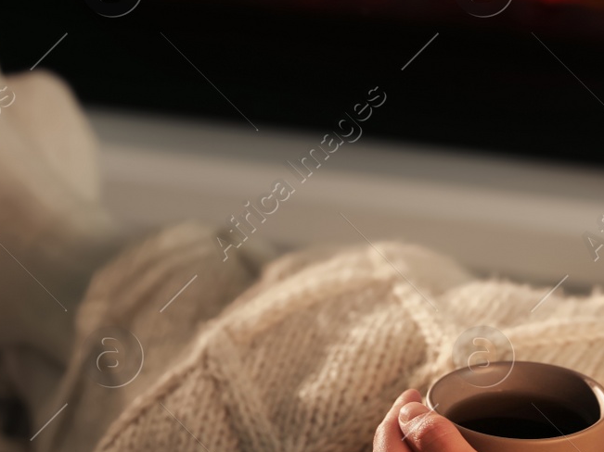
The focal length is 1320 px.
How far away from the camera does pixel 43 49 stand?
1.61 metres

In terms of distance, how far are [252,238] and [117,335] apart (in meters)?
0.41

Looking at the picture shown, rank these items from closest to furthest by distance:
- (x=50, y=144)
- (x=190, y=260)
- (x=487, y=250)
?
1. (x=190, y=260)
2. (x=50, y=144)
3. (x=487, y=250)

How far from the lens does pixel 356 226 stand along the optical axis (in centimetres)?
144

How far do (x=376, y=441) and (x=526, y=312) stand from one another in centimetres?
17

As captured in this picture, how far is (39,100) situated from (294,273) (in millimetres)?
402

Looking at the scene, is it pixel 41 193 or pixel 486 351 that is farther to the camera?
pixel 41 193

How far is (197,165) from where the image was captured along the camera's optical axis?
1495 mm

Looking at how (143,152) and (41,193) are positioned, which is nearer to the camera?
(41,193)

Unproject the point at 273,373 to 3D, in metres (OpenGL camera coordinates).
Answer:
(-0.02, -0.08, -0.71)

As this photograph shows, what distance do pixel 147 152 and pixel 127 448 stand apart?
0.84 meters

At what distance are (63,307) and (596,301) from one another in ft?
1.49

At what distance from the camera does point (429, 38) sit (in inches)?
58.3

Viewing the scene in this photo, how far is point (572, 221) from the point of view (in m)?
1.38

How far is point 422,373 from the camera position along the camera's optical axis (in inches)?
26.3

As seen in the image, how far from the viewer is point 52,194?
1060mm

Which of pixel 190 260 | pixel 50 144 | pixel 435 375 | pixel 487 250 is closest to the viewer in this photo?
pixel 435 375

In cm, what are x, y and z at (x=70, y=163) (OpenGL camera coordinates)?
(-20, 5, -112)

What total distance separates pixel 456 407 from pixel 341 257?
215mm

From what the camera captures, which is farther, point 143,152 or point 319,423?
point 143,152

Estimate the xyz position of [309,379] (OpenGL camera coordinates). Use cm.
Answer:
(0, -8, -69)

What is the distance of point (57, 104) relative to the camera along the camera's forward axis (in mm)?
1133

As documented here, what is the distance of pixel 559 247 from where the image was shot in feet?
4.56
